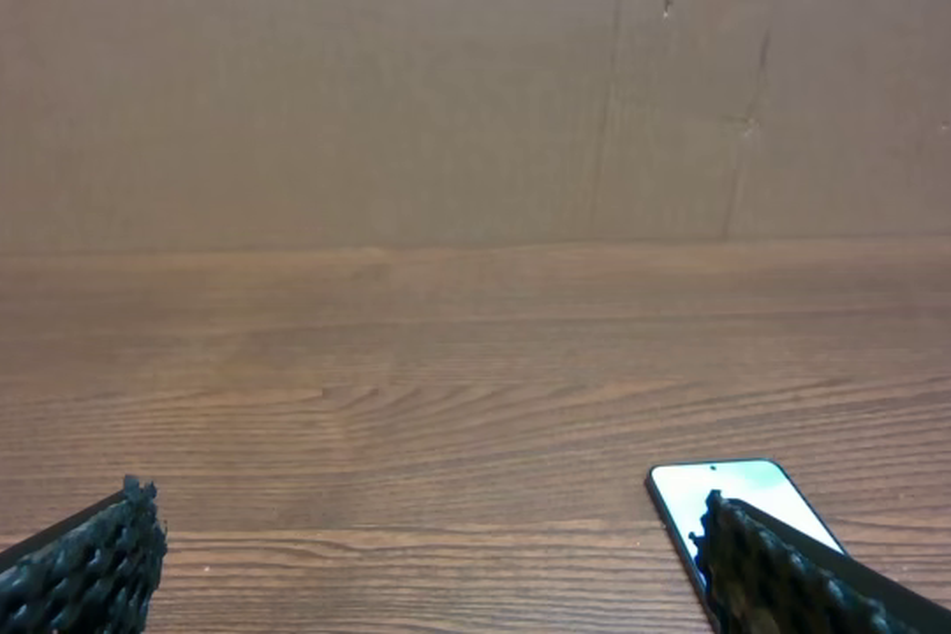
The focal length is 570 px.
**Question:** The phone — left of the gripper or not? Return a boolean.
**Answer:** false

**Question:** fingertips to the phone, forward component along the gripper's pointing direction only in inches? Roughly is fine.
**Answer:** 7

